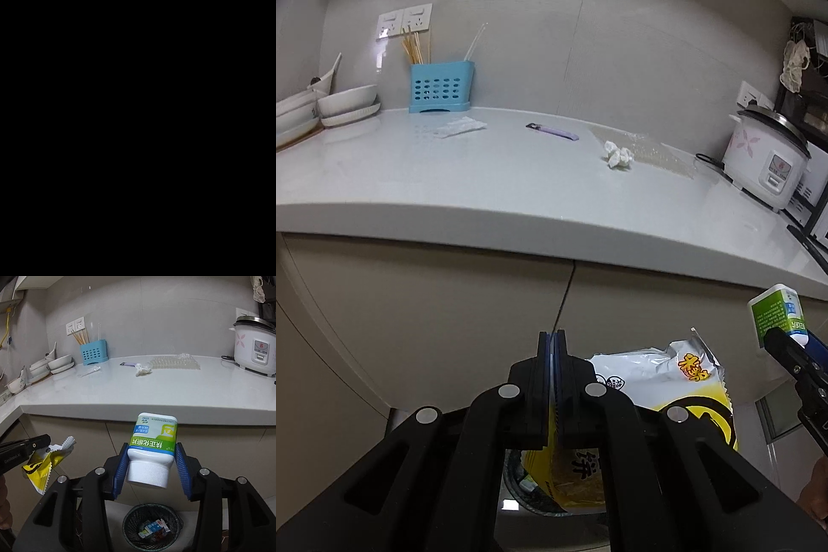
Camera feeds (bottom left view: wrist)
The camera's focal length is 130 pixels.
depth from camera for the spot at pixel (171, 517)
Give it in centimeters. Around 50.5 cm.
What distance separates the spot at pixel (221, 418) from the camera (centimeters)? The spot at pixel (221, 418) sits about 19.6 cm away.
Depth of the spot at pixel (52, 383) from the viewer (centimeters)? That's 50.0 cm.
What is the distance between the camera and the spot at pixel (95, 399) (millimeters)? 269 mm from the camera.
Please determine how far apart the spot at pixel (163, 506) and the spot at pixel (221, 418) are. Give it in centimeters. Looks like 57.3 cm.
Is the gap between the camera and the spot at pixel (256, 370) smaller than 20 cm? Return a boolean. false
